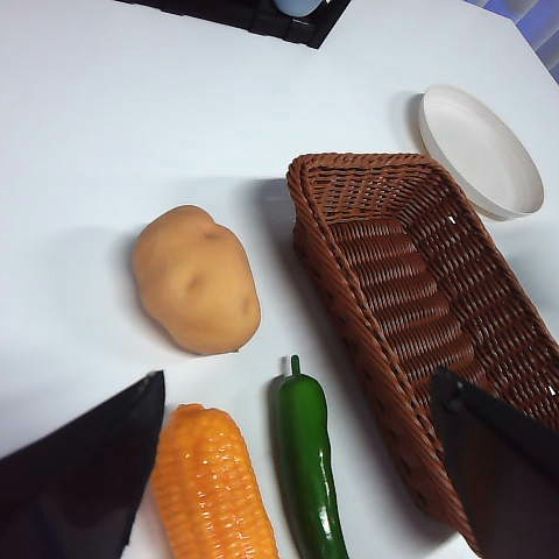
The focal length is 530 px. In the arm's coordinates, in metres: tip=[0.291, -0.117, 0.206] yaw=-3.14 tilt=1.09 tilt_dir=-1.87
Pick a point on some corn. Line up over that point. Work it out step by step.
Corn: pixel (203, 482)
Where the gripper would land: (113, 535)
Offset right in the image ≈ 0.026 m
Offset up in the image ≈ 0.016 m
Image right, in the arm's axes = (cos(yaw), sin(yaw)) = (cos(-3.14), sin(-3.14)) = (-1.000, -0.002)
Image up, in the arm's axes = (-sin(yaw), cos(yaw)) = (0.002, -1.000)
Move = offset right × image right + offset up × image up = 0.026 × (-1.000, -0.002) + 0.016 × (0.002, -1.000) = (-0.026, -0.016) m
New position = tip + move = (0.291, -0.117) + (-0.026, -0.016) = (0.265, -0.133) m
Distance to move = √((-0.026)² + (-0.016)²) = 0.031 m
Lined up before moving (within 0.02 m)? 0.031 ≥ 0.02, so no
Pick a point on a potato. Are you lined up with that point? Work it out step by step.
Potato: pixel (190, 262)
Where the gripper would land: (113, 535)
Offset right in the image ≈ -0.001 m
Offset up in the image ≈ 0.126 m
Image right, in the arm's axes = (cos(yaw), sin(yaw)) = (cos(-3.14), sin(-3.14)) = (-1.000, -0.002)
Image up, in the arm's axes = (-sin(yaw), cos(yaw)) = (0.002, -1.000)
Move = offset right × image right + offset up × image up = -0.001 × (-1.000, -0.002) + 0.126 × (0.002, -1.000) = (0.001, -0.126) m
New position = tip + move = (0.291, -0.117) + (0.001, -0.126) = (0.292, -0.243) m
Distance to move = √(0.001² + (-0.126)²) = 0.126 m
Lined up (within 0.02 m)? 0.126 ≥ 0.02, so no
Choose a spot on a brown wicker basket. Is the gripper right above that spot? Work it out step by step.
Brown wicker basket: pixel (420, 291)
Where the gripper would land: (113, 535)
Offset right in the image ≈ 0.214 m
Offset up in the image ≈ 0.211 m
Image right, in the arm's axes = (cos(yaw), sin(yaw)) = (cos(-3.14), sin(-3.14)) = (-1.000, -0.002)
Image up, in the arm's axes = (-sin(yaw), cos(yaw)) = (0.002, -1.000)
Move = offset right × image right + offset up × image up = 0.214 × (-1.000, -0.002) + 0.211 × (0.002, -1.000) = (-0.214, -0.211) m
New position = tip + move = (0.291, -0.117) + (-0.214, -0.211) = (0.077, -0.328) m
Distance to move = √((-0.214)² + (-0.211)²) = 0.301 m
Lined up (within 0.02 m)? 0.301 ≥ 0.02, so no
